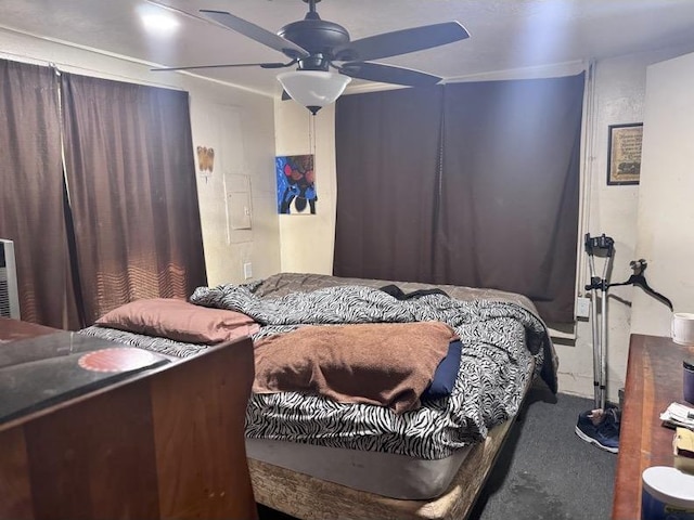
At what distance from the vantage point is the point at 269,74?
324cm

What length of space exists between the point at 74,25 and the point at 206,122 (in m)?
1.17

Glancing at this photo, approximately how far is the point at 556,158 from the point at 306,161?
192 centimetres

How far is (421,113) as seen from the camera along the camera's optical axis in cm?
333

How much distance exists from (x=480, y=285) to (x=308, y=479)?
204 cm

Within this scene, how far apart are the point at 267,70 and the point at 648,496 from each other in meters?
3.04

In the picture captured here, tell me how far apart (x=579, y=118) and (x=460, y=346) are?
1864mm

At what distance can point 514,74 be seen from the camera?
308cm

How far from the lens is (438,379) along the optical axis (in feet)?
4.99

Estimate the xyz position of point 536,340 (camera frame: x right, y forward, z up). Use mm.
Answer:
(1017, 2531, -434)

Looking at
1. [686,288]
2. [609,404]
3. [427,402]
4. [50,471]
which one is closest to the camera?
[50,471]

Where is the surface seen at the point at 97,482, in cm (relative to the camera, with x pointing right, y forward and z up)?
(-31, 58, -27)

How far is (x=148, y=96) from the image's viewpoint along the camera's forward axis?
293 cm

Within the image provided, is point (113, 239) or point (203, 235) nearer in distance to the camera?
point (113, 239)

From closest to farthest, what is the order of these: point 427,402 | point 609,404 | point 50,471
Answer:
point 50,471 → point 427,402 → point 609,404

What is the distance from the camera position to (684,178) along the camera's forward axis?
94.1 inches

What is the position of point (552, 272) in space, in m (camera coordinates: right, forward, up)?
(1.34, 3.07, -0.08)

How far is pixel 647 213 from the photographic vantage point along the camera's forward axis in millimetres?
2580

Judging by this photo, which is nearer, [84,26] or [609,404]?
[84,26]

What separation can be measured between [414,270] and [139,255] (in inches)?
74.1

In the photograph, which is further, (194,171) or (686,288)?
(194,171)

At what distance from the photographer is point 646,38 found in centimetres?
247

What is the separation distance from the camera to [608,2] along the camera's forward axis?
200 cm
